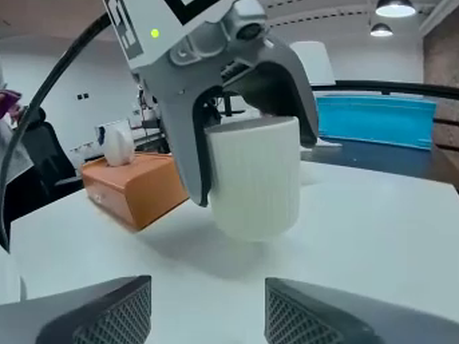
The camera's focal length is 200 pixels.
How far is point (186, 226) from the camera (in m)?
0.31
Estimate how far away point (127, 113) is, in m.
3.85
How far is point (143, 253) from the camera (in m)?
0.27
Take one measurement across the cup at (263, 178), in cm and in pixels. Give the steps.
Real span ≈ 6.6 cm
Endpoints: (212, 178), (299, 178)
Span in the image = 299 - 212 = 87 px
